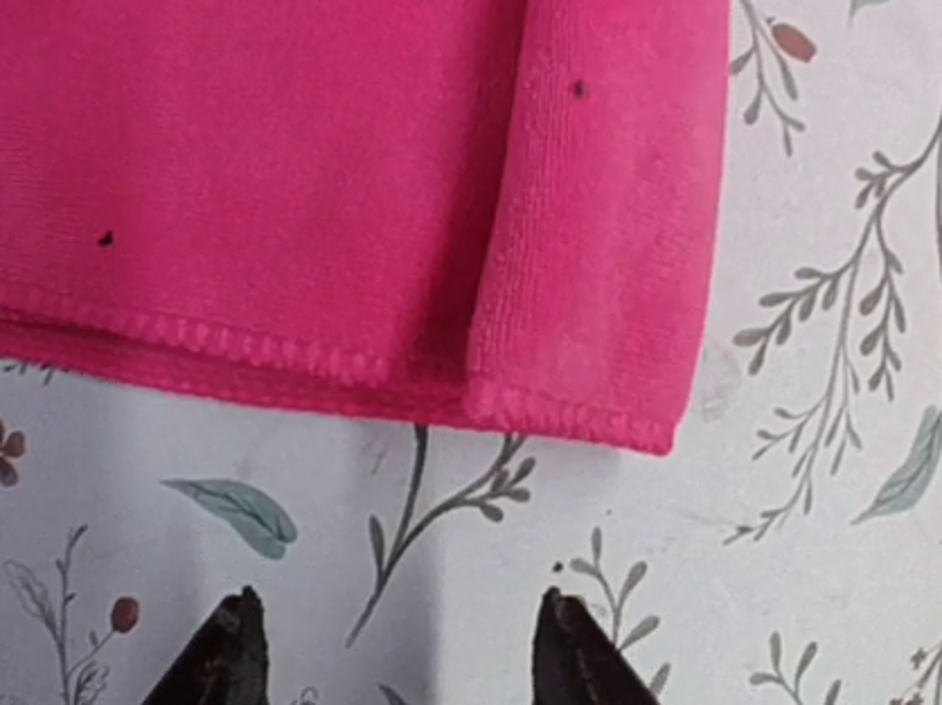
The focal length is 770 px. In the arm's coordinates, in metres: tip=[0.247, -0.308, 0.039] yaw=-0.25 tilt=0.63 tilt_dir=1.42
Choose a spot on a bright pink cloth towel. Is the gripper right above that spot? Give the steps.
Bright pink cloth towel: at (327, 10)
Where the gripper would land: (417, 567)
Error right in the image: about -0.015 m
Error up in the image: about 0.098 m
Image right, in the arm's axes = (cos(yaw), sin(yaw)) = (cos(-0.25), sin(-0.25)) = (0.969, -0.247)
Image up, in the arm's axes = (-sin(yaw), cos(yaw)) = (0.247, 0.969)
Move = error right * image right + error up * image up = -0.015 * (0.969, -0.247) + 0.098 * (0.247, 0.969) = (0.010, 0.099) m
New position = tip + move = (0.247, -0.308) + (0.010, 0.099) = (0.257, -0.209) m
Distance to move = sqrt(0.010^2 + 0.099^2) = 0.100 m
Lined up (within 0.02 m)? 0.100 >= 0.02, so no
